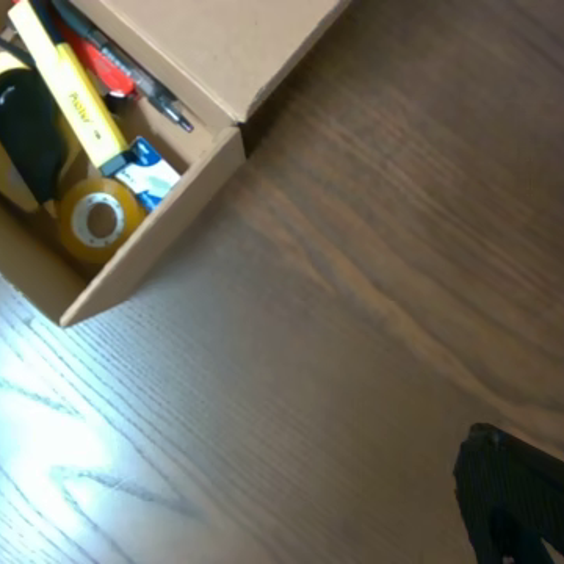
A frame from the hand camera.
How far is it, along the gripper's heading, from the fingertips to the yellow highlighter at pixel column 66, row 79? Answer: around 26.7 cm
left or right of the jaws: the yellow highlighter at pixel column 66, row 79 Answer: left
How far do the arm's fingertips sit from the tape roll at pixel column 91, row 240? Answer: around 26.0 cm
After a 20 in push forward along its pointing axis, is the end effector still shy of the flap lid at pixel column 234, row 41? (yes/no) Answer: no
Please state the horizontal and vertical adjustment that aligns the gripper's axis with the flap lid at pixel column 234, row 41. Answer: right by 1.1 cm and up by 7.4 cm
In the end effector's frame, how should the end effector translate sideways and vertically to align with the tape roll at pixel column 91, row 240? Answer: left by 7.8 cm and down by 4.5 cm
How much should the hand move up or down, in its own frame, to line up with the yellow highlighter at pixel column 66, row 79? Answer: up by 5.4 cm
